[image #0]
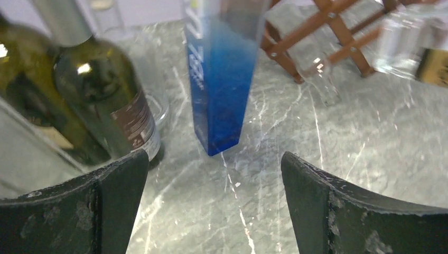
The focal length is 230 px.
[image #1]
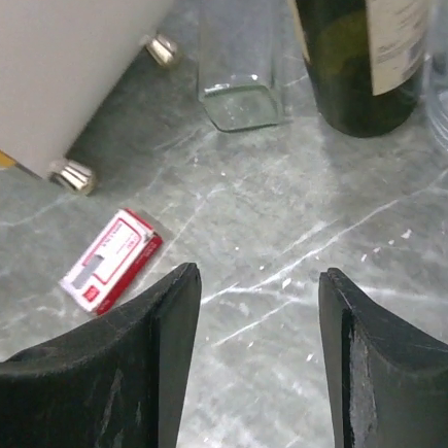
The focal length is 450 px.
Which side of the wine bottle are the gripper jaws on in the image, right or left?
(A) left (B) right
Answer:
A
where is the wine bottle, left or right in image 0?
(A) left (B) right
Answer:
A
